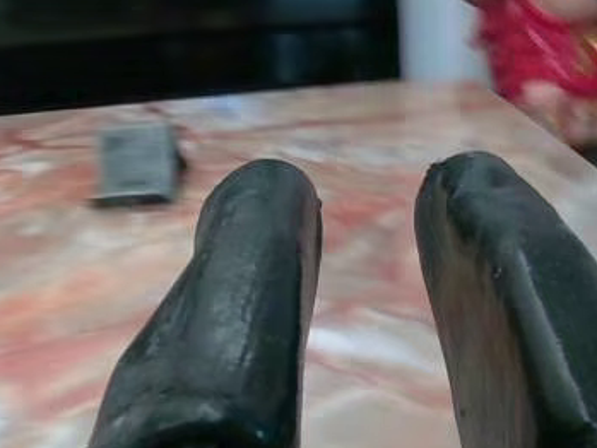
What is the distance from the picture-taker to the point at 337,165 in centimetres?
55.0

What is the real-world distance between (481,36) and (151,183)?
70.0 centimetres

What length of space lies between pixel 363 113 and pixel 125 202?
296 mm

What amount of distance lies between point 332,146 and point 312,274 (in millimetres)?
526

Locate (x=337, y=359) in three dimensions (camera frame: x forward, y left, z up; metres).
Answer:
(0.312, -0.018, -0.063)

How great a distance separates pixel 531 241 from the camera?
70 millimetres

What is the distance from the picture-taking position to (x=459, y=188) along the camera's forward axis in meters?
0.08

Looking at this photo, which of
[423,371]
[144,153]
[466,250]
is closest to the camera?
[466,250]

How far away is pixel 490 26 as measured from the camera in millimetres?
1010

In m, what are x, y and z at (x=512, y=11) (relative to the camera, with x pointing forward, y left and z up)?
(0.988, -0.309, 0.306)

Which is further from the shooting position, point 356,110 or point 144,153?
point 356,110

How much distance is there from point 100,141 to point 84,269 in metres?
0.14

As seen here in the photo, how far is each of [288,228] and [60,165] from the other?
578 millimetres

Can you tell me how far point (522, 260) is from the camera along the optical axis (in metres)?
0.07

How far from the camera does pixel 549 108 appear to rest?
983 millimetres

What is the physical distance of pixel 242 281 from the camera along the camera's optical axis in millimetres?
66

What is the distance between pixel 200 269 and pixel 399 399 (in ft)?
0.75

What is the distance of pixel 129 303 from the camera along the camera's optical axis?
378mm

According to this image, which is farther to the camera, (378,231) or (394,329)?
(378,231)

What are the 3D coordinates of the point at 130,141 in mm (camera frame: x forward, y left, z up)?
(519, 123, 60)

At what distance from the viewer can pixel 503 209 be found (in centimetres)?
7.6

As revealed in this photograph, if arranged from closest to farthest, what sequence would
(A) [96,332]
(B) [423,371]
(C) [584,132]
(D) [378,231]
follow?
(B) [423,371], (A) [96,332], (D) [378,231], (C) [584,132]

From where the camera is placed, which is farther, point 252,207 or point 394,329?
point 394,329
